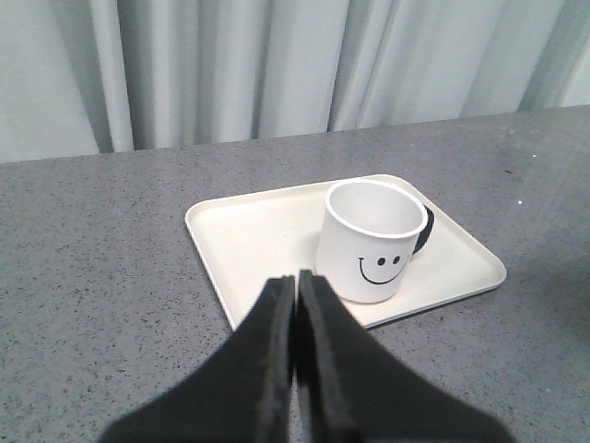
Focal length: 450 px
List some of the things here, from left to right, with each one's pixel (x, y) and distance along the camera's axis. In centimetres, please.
- white tray: [242, 242], 47.2 cm
- white mug: [370, 233], 37.0 cm

